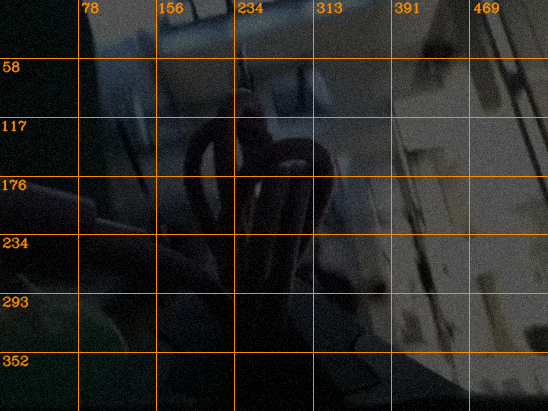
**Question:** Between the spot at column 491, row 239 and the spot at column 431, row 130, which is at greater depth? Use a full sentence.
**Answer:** Ranking the spot at column 491, row 239 and the spot at column 431, row 130 by depth, the farther comes out as the spot at column 431, row 130.

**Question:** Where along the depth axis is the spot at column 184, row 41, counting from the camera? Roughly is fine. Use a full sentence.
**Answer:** The picture puts the spot at column 184, row 41 at a depth of 5.0 m.

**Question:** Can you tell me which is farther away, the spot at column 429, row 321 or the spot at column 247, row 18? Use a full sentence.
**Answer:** As for the spot at column 429, row 321 and the spot at column 247, row 18, the farther away is the spot at column 247, row 18.

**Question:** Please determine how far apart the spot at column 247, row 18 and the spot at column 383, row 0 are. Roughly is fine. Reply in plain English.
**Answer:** Straight-line distance, the spot at column 247, row 18 to the spot at column 383, row 0: 1.2 m.

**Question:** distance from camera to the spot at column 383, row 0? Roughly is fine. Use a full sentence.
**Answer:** The depth of the spot at column 383, row 0 is 4.9 m.

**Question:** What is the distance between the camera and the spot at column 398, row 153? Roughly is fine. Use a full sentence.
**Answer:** The picture puts the spot at column 398, row 153 at a depth of 5.0 m.

